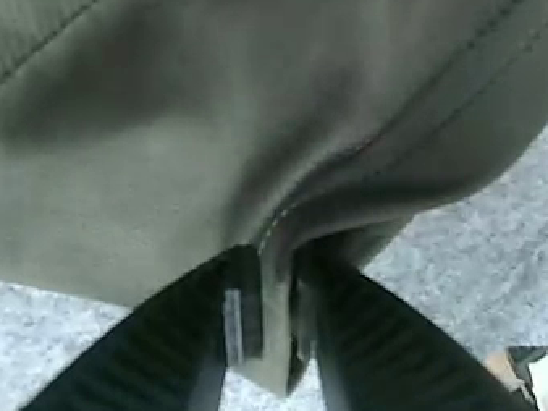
> The surface at <487, 81> — depth?
Approx. 13.7 cm
> Tell me if the surface at <215, 209> is nearer to the camera than 40 cm. Write 1 for yes and 0 for no.
1
> checking depth order, the surface at <101, 78> or the surface at <432, 194> nearer the camera?
The surface at <101, 78>
> how far the surface at <510, 81> from the surface at <96, 16>
Approx. 7.7 cm
> how far between the surface at <432, 194> and the surface at <508, 93>
Approx. 2.6 cm
> Does the surface at <510, 81> sit beyond the 8 cm mark from the camera? Write 1 for yes and 0 for no.
1
> Along the viewing direction, how far away is the surface at <508, 93>?
Approx. 14.0 cm
